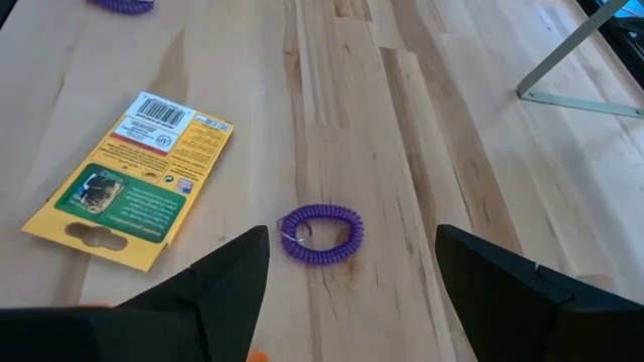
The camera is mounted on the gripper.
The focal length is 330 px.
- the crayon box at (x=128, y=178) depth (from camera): 200 millimetres
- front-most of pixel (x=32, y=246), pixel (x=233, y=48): pixel (x=32, y=246)
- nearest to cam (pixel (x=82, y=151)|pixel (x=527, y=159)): pixel (x=82, y=151)
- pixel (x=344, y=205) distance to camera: 243 millimetres
